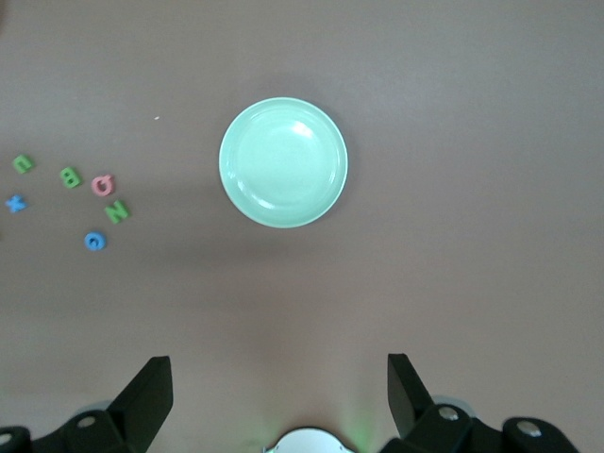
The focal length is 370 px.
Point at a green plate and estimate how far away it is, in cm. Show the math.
Location: (284, 158)
Opposite edges: (283, 97), (283, 227)
Apparent span = 227 − 97 = 130 px
Actual span ≈ 19.8 cm
Depth = focal length × actual span / apparent span = 370 × 19.8 / 130 = 56.4 cm
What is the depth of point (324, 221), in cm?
60.2
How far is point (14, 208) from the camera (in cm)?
61.9
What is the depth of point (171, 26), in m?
0.54
